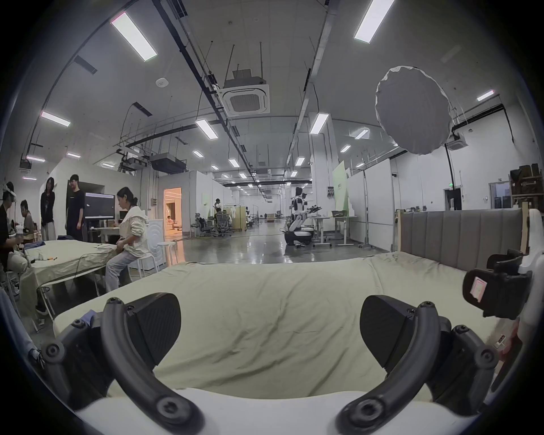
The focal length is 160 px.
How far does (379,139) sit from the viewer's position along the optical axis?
23.349 feet

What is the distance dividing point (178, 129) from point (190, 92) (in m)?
1.542

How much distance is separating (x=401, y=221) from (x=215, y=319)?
154.1 centimetres

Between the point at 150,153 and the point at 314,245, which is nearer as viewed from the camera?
the point at 314,245

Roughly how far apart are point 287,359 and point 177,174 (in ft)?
27.878

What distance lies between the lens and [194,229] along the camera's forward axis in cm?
651.3

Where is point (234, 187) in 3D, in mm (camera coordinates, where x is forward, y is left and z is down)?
(8307, 2009, -1612)

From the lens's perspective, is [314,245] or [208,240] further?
[208,240]

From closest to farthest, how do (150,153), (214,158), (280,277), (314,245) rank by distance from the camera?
(280,277), (314,245), (150,153), (214,158)

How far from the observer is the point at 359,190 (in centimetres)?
356.6

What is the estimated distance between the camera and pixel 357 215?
3784mm

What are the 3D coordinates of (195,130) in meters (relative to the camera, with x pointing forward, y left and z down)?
(6.596, 3.785, -4.314)

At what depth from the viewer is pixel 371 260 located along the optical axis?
106.2cm

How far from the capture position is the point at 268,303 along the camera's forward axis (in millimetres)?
605

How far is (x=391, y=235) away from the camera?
8.036 feet

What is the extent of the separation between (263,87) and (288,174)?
6389mm

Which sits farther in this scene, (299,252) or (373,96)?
(373,96)

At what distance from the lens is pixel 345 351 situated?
0.297 meters

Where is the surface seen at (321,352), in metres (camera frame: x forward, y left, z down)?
(0.310, -0.129, 0.350)

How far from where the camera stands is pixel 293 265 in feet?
3.711

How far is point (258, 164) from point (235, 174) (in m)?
1.551

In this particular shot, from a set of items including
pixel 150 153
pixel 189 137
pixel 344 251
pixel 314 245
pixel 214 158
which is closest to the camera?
pixel 344 251

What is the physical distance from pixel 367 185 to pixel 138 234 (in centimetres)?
415.4
